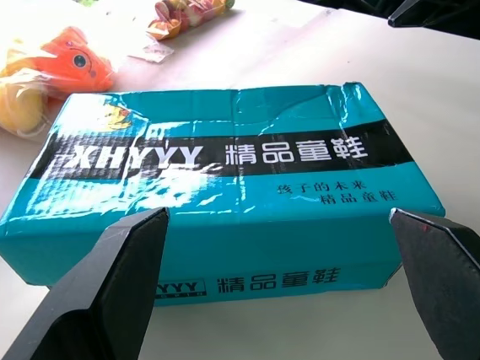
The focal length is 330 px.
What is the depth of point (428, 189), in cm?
16.7
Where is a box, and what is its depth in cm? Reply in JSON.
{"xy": [237, 193], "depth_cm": 16.3}
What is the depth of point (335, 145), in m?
0.193
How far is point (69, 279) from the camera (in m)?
0.064
